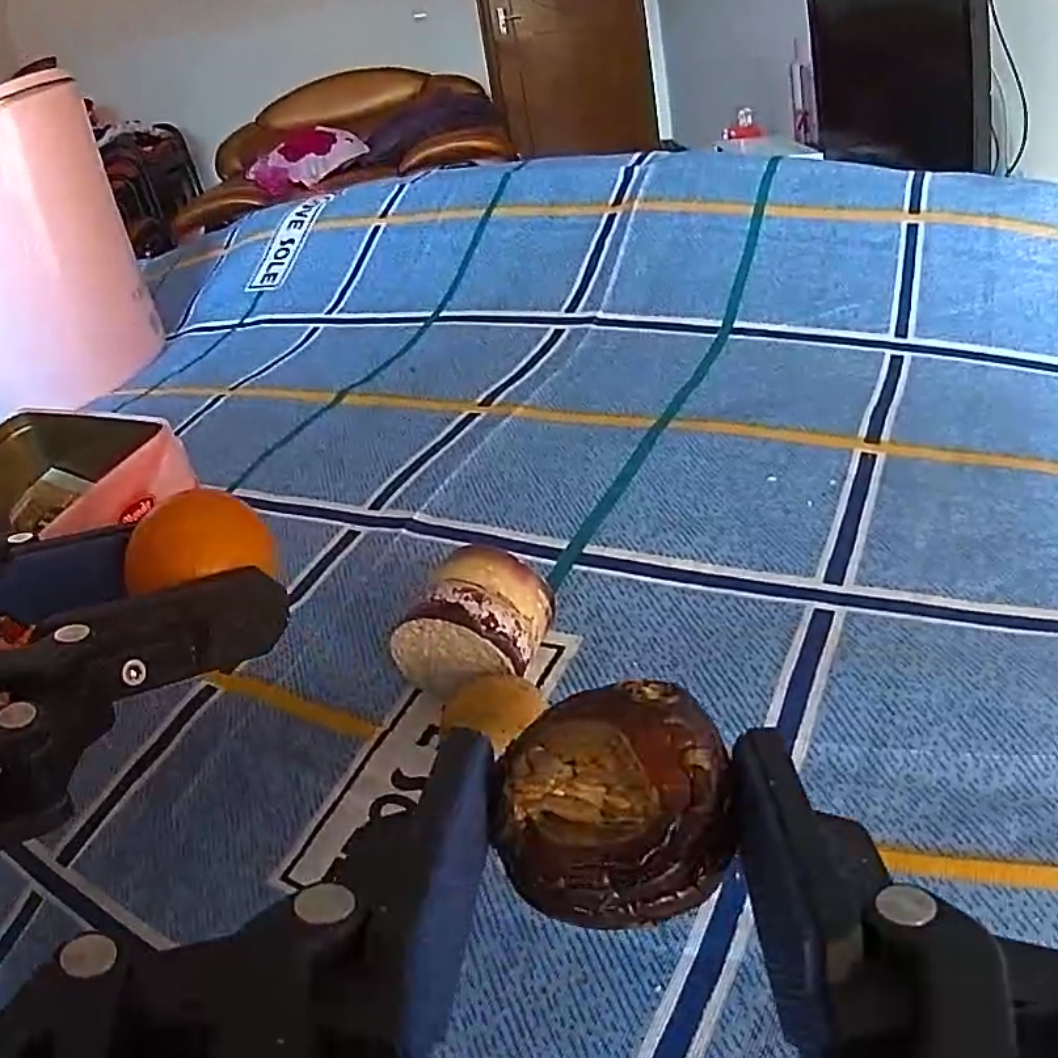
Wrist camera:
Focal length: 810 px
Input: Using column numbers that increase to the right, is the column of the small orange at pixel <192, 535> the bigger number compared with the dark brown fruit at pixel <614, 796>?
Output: no
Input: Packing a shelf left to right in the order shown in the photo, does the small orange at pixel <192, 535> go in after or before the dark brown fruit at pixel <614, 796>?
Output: before
